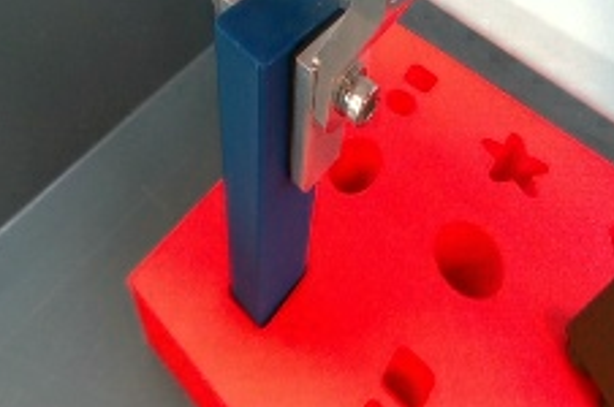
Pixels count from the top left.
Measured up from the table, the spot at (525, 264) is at 51mm.
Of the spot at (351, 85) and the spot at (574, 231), the spot at (574, 231) is lower.
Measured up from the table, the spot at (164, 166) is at 0mm.
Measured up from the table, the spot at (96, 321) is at 0mm.
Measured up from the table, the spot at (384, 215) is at 50mm.
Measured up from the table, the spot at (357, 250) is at 50mm.
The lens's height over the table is 226mm.
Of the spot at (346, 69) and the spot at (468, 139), the spot at (346, 69) is higher.
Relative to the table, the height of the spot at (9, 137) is 35mm.
